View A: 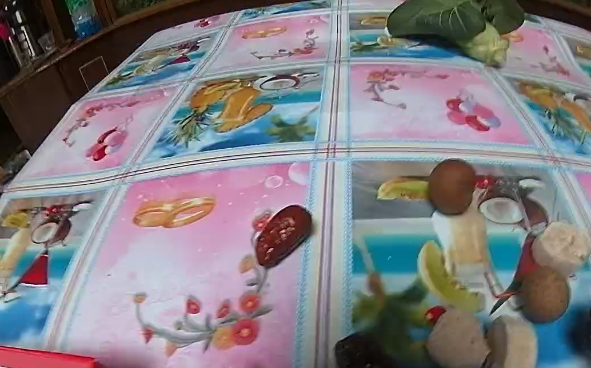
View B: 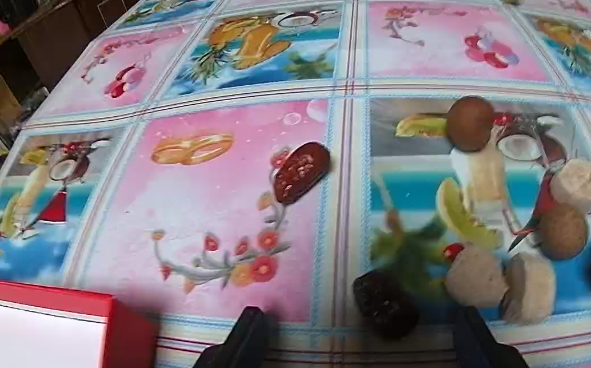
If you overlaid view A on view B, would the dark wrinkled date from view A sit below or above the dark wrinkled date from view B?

below

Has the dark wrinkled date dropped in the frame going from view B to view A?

yes

